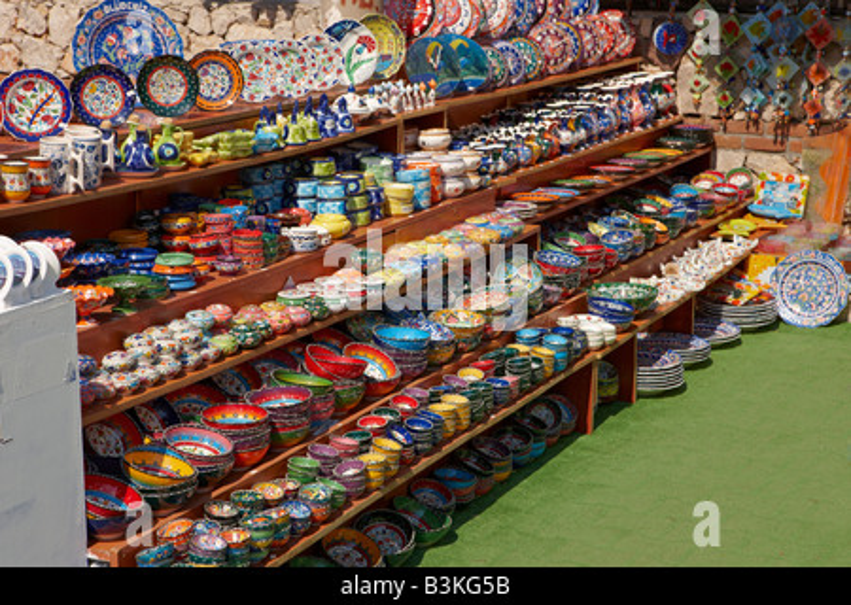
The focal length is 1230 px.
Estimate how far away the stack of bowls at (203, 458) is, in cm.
417.6
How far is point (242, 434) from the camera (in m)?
4.285
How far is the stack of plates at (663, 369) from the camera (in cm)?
658.6
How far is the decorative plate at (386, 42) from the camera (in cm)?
619.1
